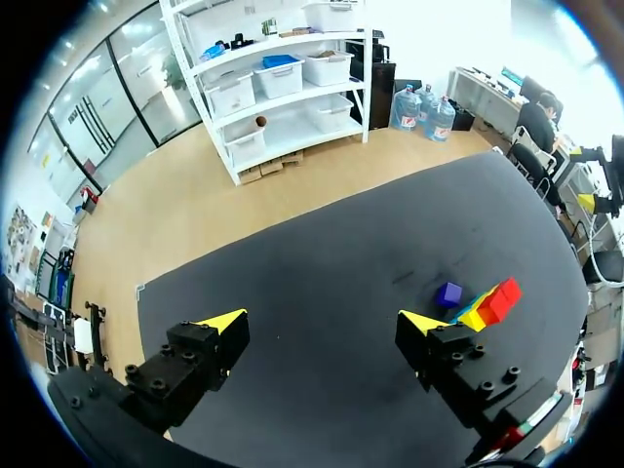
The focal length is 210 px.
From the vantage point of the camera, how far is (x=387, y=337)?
0.882ft

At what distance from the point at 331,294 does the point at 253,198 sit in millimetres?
1198

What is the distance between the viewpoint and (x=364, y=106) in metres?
1.296

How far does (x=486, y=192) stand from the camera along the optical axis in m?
0.389

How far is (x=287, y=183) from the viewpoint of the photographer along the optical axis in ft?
4.534

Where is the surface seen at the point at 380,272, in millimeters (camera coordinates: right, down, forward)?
(96, 55, 320)

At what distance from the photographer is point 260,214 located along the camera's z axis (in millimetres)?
1269

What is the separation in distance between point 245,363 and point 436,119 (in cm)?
201.3

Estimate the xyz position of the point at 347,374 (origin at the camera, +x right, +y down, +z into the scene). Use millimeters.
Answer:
(38, 197, 247)

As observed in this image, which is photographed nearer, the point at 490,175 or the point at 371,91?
the point at 490,175

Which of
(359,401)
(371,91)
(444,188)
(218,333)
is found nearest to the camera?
(218,333)

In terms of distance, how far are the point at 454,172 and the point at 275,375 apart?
57.9 centimetres

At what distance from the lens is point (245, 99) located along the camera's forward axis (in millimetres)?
947

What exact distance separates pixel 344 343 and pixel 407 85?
6.853ft

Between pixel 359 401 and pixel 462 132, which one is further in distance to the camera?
pixel 462 132

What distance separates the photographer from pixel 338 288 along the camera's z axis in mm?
313

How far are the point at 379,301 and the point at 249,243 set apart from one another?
0.814ft

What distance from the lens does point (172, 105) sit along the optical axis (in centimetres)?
171.4

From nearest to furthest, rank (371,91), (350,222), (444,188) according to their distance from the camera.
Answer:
1. (350,222)
2. (444,188)
3. (371,91)

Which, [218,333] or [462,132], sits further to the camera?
[462,132]

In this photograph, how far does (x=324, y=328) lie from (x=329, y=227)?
173mm

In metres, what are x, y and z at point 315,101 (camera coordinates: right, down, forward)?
(-0.045, -1.022, 1.294)

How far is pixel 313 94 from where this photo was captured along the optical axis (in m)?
1.066
